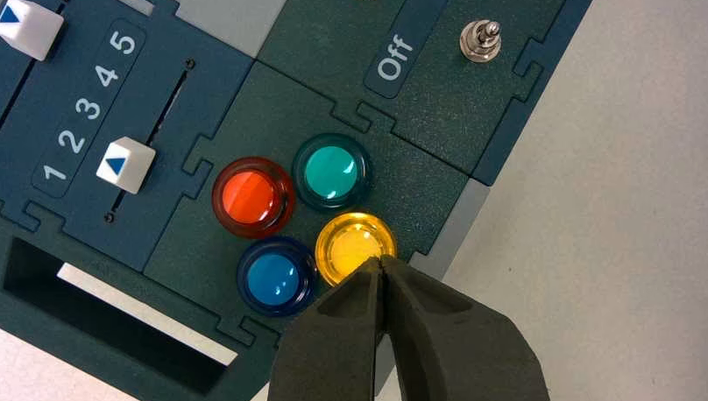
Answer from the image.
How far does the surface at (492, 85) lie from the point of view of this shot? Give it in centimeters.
The surface at (492, 85) sits about 15.7 cm away.
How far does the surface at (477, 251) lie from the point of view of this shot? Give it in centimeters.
The surface at (477, 251) sits about 24.5 cm away.
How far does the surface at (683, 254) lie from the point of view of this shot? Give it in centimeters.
The surface at (683, 254) sits about 24.7 cm away.
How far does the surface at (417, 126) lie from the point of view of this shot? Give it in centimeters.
The surface at (417, 126) sits about 15.6 cm away.
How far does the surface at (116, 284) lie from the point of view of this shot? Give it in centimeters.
The surface at (116, 284) sits about 15.5 cm away.
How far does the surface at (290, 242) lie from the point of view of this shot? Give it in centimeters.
The surface at (290, 242) sits about 15.4 cm away.
